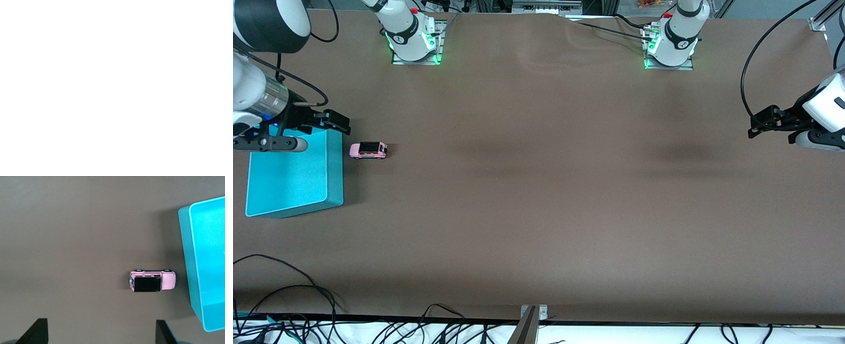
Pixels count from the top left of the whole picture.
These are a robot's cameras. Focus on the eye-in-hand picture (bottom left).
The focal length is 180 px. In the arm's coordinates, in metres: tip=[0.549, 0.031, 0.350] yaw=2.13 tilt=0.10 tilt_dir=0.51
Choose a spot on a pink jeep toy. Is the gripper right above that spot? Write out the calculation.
Pink jeep toy: at (152, 280)
Spot straight below the gripper: (111, 250)
Offset right in the image: about 0.108 m
Offset up in the image: about -0.072 m
Image right, in the arm's axes = (cos(yaw), sin(yaw)) = (cos(2.13), sin(2.13)) = (-0.531, 0.848)
Image up, in the arm's axes = (-sin(yaw), cos(yaw)) = (-0.848, -0.531)
Move = offset right * image right + offset up * image up = 0.108 * (-0.531, 0.848) + (-0.072) * (-0.848, -0.531) = (0.004, 0.130) m
Target = tip + move = (0.549, 0.031) + (0.004, 0.130) = (0.553, 0.161) m
Distance to move = sqrt(0.004^2 + 0.130^2) = 0.130 m
Lined up (within 0.02 m)? 0.130 >= 0.02, so no
